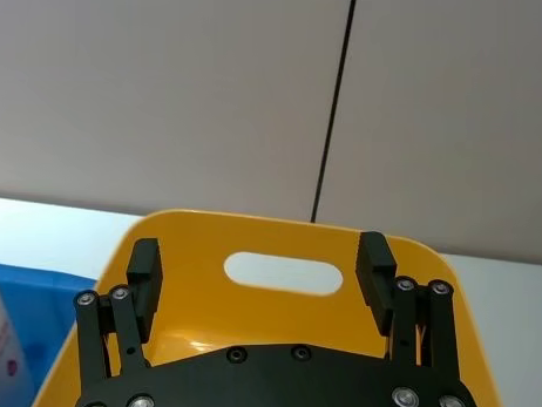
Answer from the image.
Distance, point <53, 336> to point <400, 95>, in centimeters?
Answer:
32.3
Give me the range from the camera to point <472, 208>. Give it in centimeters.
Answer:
45.0
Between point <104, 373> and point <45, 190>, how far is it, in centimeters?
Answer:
38.9
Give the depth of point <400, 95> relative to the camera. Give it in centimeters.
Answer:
38.5
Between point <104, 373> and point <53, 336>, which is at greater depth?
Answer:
point <53, 336>
